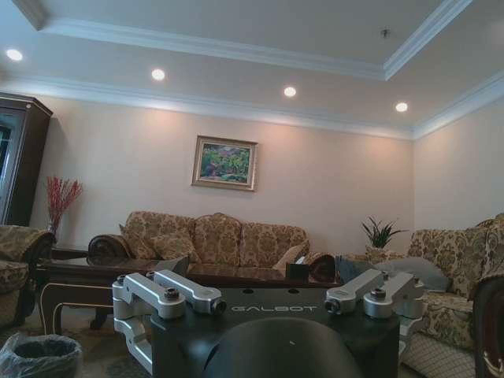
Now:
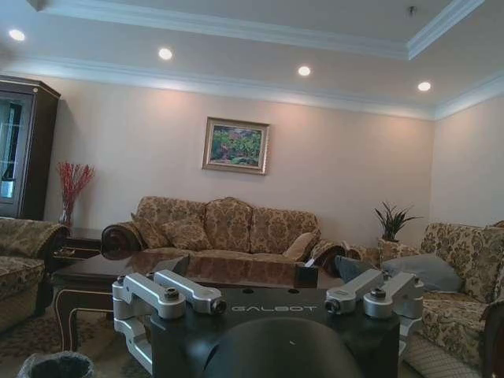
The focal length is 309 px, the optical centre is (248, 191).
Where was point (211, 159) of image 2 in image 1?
[200, 176]
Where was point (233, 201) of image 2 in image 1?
[222, 216]
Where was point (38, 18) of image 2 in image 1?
[38, 38]
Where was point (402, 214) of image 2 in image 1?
[389, 227]
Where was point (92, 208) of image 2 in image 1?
[79, 224]
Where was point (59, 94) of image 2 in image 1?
[51, 112]
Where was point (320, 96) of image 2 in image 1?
[305, 117]
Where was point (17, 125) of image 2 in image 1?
[7, 140]
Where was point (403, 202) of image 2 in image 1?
[388, 217]
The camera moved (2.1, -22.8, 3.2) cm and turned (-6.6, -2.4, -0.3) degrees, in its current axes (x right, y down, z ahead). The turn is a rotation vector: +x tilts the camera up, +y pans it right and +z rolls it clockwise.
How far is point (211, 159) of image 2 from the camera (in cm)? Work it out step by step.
Match in image 1: (200, 176)
Lens distortion: small
Corrected for the turn = (200, 176) rotated by (6.6, 2.4, 0.3) degrees = (213, 140)
Shift in y = 140 - 159 = -19 px
Pixels from centre = 140 - 191 = -51 px
Depth = (focal length × move down - pixels from centre × move ahead) / shift = (309 × (-22.8) - (-51) × 3.2) / (-19) = (-7045.2 - (-163.2)) / (-19) = -6882 / (-19) = 362.2 cm
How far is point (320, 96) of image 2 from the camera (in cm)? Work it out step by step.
Match in image 1: (305, 117)
Lens distortion: small
Corrected for the turn = (305, 117) rotated by (6.6, 2.4, 0.3) degrees = (321, 78)
Shift in y = 78 - 96 = -18 px
Pixels from centre = 78 - 191 = -113 px
Depth = (focal length × move down - pixels from centre × move ahead) / shift = (309 × (-22.8) - (-113) × 3.2) / (-18) = (-7045.2 - (-361.6)) / (-18) = -6683.6 / (-18) = 371.3 cm
